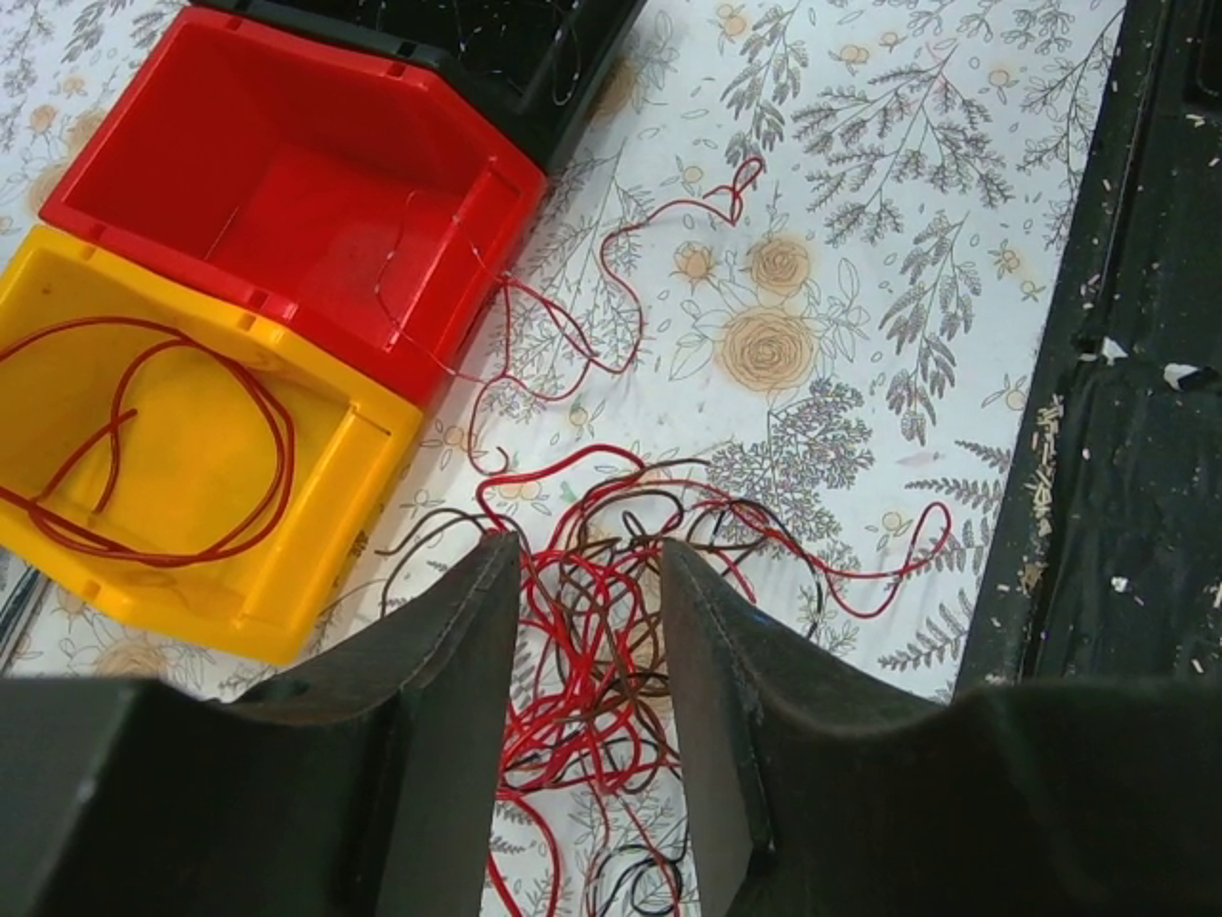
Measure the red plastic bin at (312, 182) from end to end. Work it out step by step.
Physical size ≈ 18.3 cm
Opposite edges: (126, 90), (494, 272)
Size in the image = √((494 − 126)² + (272 − 90)²) = 411 px
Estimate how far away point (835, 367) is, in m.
0.32
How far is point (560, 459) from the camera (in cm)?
33.4
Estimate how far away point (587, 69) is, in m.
0.35
